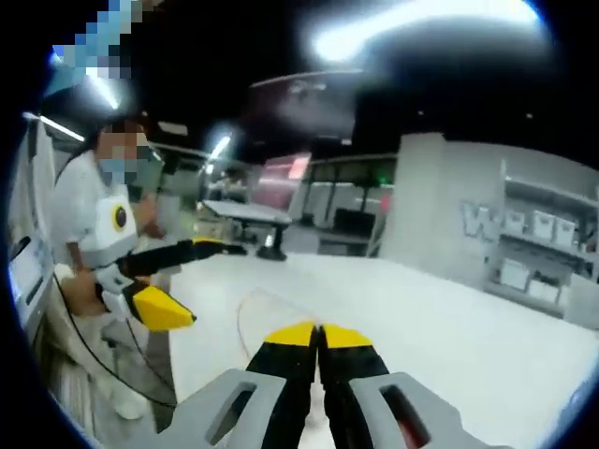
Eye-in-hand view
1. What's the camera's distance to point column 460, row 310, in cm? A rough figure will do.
The estimated depth of point column 460, row 310 from the camera is 46 cm.
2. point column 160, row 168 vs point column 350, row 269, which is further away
In terms of distance to the camera, between point column 160, row 168 and point column 350, row 269 the larger belongs to point column 160, row 168.
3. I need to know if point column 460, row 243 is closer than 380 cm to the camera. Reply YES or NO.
YES
